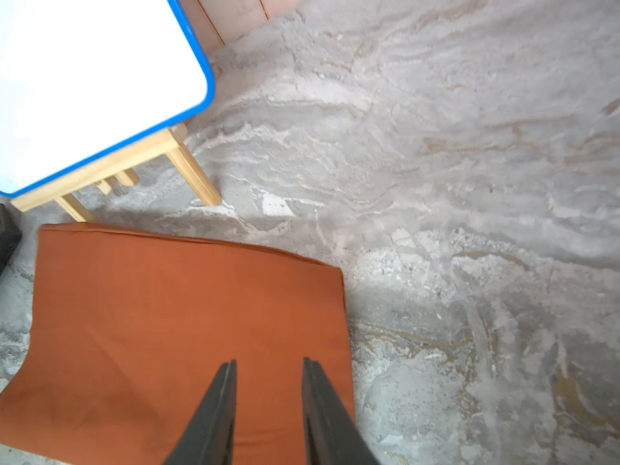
sensor-to-pixel [311, 86] distance:
26.9 centimeters.
pixel [420, 447] z-depth:
18.0 centimeters.
distance pixel [311, 86] to pixel [93, 121]:
20.4 centimeters.
distance from camera to pixel [520, 59]:
22.0 centimeters.
depth of pixel [445, 185]:
21.3 centimeters.
